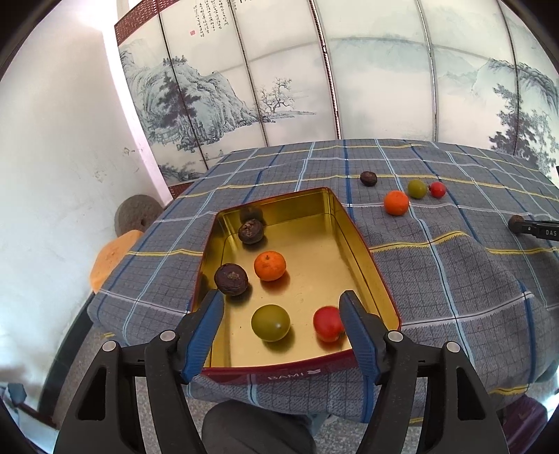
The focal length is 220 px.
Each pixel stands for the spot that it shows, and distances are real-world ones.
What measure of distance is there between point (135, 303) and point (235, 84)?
4.168ft

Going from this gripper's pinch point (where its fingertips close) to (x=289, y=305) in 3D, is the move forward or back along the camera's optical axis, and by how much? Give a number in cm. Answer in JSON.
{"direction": "forward", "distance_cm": 10.4}

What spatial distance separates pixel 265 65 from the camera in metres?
0.888

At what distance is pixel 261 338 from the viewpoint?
7.44 inches

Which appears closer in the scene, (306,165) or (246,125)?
(306,165)

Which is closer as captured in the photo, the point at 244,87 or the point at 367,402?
the point at 367,402

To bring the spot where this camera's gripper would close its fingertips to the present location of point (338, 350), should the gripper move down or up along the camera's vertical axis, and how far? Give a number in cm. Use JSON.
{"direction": "down", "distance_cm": 7.5}

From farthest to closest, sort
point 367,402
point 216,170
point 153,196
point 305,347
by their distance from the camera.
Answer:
point 153,196 → point 216,170 → point 305,347 → point 367,402

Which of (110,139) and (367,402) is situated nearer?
(367,402)

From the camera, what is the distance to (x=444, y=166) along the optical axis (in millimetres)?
402

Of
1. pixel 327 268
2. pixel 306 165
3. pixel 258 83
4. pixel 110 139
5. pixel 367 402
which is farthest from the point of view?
pixel 110 139

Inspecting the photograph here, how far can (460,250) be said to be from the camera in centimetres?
20.7

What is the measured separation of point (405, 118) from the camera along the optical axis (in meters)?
0.787

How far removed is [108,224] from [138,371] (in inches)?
67.50

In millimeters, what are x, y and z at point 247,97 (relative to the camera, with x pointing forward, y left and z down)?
(1082, 195, -828)

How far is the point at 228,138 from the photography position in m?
1.297

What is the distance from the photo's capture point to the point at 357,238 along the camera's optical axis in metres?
0.226

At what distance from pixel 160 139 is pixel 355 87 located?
143.0 centimetres

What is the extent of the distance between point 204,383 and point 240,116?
4.451 ft

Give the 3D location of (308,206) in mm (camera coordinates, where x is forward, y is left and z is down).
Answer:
(334, -44, -46)

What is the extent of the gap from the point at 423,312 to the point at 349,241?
0.430 feet

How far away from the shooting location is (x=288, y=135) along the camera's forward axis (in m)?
1.126

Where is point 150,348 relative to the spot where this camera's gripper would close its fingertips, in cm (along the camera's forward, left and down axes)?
(-7.0, 4.7, 0.6)

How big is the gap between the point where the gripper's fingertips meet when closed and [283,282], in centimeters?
13.5

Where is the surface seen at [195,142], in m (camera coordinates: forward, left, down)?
(1.362, 0.611, -0.679)

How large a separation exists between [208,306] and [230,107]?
1.372 m

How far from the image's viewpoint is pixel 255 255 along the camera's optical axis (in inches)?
12.28
